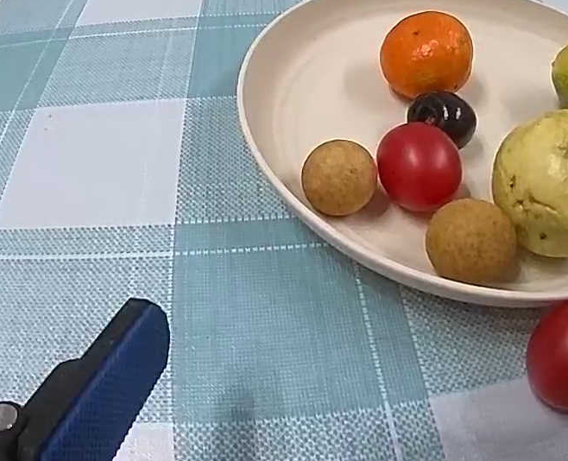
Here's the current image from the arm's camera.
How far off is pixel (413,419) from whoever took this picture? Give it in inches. 5.6 inches
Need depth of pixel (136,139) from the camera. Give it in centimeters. 21.8 centimeters
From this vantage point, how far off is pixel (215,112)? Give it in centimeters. 22.8 centimeters
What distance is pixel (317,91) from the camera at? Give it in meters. 0.226 meters
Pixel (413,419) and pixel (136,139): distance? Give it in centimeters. 15.4 centimeters
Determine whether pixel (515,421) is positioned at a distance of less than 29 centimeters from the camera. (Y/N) Y
